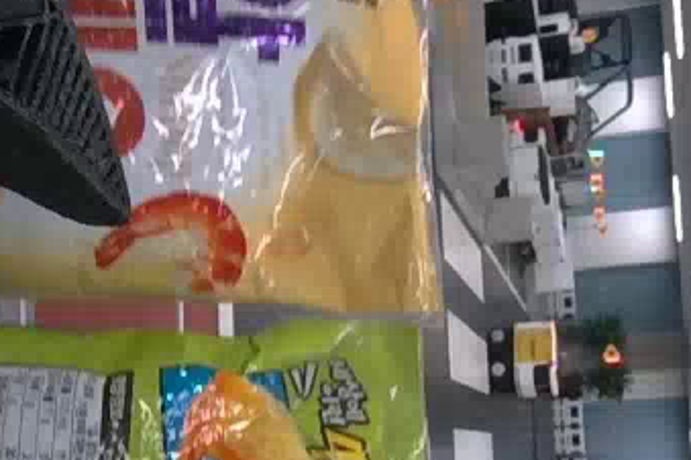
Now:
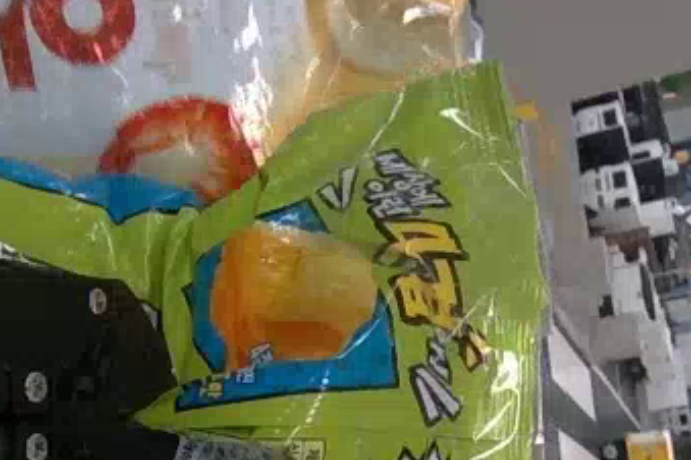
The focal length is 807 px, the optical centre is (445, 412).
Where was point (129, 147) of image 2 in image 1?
[132, 230]
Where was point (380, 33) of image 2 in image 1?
[355, 139]
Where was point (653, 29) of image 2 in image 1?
out of view
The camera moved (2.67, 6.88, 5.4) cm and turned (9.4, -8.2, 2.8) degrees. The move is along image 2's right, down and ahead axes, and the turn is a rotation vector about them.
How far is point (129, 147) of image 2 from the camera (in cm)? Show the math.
Match in image 1: (132, 230)
Lens distortion: small
Without the rotation = (132, 230) rotated by (-9.4, 8.2, -2.8) degrees = (259, 382)
Disparity in y = 382 - 147 = 235 px
Pixels from centre = 382 - 412 = -30 px
Depth = (focal length * move down - pixels from centre * move ahead) / disparity = (807 * 6.88 - (-30) * 5.4) / 235 = (5552.16 - (-162)) / 235 = 5714.16 / 235 = 24.3 cm
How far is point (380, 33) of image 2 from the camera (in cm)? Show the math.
Match in image 1: (355, 139)
Lens distortion: small
Without the rotation = (355, 139) rotated by (-9.4, 8.2, -2.8) degrees = (463, 283)
Disparity in y = 283 - 33 = 250 px
Pixels from centre = 283 - 412 = -129 px
Depth = (focal length * move down - pixels from centre * move ahead) / disparity = (807 * 6.88 - (-129) * 5.4) / 250 = (5552.16 - (-696.6)) / 250 = 6248.76 / 250 = 25.0 cm
